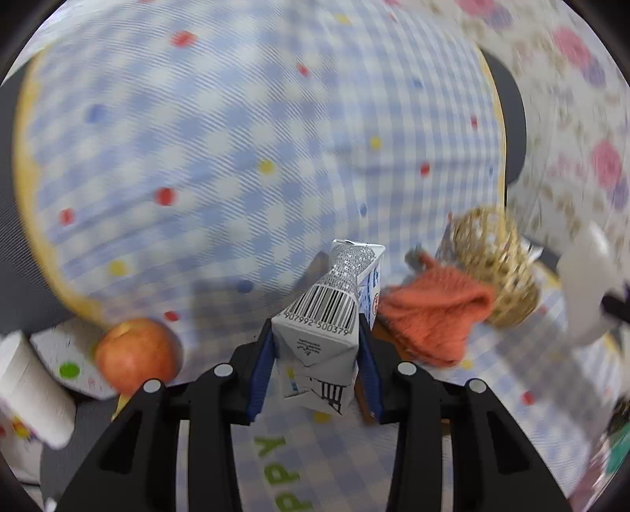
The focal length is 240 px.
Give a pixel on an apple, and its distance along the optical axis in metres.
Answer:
(138, 354), 0.148 metres

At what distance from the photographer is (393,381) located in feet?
0.240

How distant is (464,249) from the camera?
243mm

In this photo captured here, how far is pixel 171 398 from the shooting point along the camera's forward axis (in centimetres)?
6.6

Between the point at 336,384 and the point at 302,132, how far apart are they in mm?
167

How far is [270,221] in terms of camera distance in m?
0.179

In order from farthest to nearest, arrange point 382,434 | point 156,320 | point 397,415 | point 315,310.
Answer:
point 156,320
point 382,434
point 315,310
point 397,415

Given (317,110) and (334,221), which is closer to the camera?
(317,110)

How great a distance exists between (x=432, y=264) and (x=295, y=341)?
0.211 m

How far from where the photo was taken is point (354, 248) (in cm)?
16.3

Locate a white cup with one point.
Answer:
[31, 390]

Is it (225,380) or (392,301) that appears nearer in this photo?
(225,380)

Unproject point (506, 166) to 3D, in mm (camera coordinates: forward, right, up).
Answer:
(283, 318, 166)

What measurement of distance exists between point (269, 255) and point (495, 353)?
0.748 feet

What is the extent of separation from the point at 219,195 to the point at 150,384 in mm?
122

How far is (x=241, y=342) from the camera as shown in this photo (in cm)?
22.8

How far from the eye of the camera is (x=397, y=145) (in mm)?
205

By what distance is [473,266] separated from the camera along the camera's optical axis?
21.2 centimetres

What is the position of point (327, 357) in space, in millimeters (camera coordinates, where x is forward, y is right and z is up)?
(103, 6, -41)
